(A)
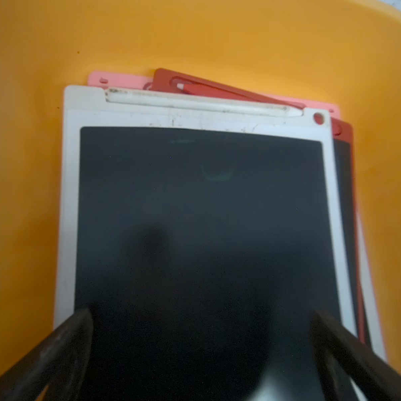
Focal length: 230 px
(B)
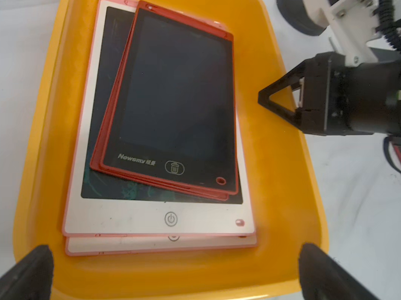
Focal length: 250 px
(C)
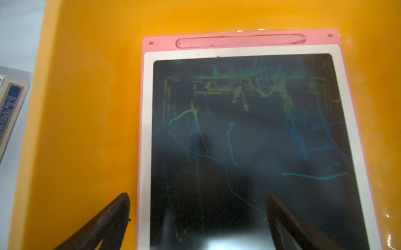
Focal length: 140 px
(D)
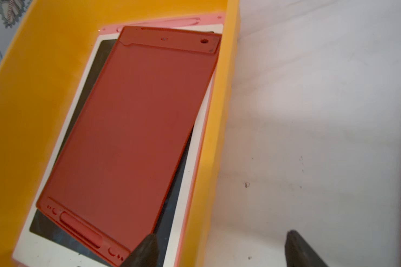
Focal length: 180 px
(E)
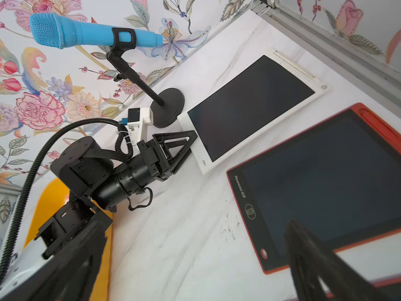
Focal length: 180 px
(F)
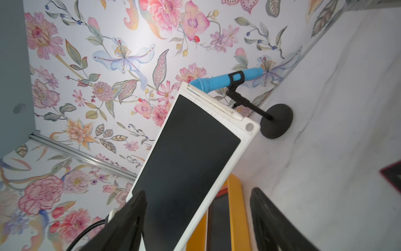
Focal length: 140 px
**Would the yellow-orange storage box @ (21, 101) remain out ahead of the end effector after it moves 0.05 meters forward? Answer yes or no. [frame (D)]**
Yes.

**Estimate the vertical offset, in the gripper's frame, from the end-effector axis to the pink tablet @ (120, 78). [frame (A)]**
Up by 0.086 meters.

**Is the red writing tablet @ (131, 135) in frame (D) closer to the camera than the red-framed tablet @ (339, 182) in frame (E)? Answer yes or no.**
Yes.

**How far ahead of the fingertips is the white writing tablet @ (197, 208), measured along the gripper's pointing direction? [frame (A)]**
Around 0.037 meters.

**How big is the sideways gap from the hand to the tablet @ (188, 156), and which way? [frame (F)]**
Left by 0.011 meters.

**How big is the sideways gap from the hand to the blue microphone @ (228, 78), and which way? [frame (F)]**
Right by 0.088 meters.

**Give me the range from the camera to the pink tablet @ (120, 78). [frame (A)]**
Around 0.144 meters.

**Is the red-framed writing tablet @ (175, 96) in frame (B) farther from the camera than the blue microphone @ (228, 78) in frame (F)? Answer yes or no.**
No.

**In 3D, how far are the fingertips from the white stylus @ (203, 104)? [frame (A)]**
Around 0.100 meters.

